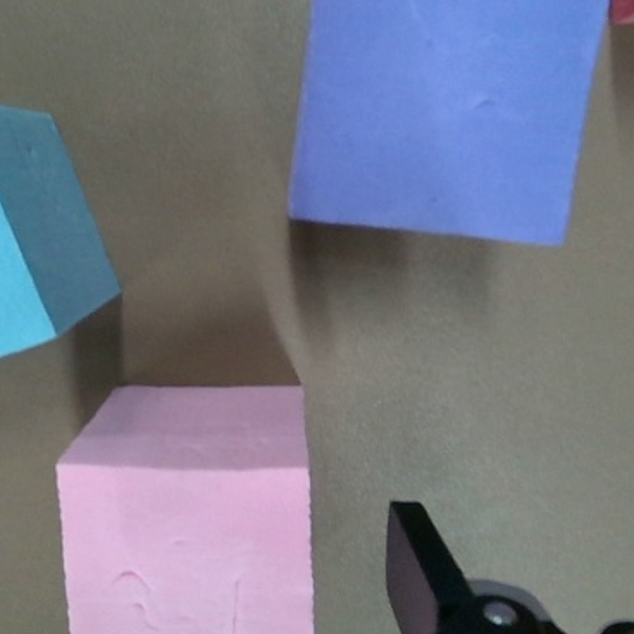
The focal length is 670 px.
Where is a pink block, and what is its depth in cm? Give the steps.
Location: (183, 484)
Edge pixels: (62, 534), (309, 534)
Apparent size = 309 - 62 = 247 px
Real size ~ 6.1 cm
Distance = focal length * real size / apparent size = 670 * 6.1 / 247 = 16.5 cm
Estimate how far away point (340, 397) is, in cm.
21.5
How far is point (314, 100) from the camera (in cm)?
14.2
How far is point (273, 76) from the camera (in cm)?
20.0
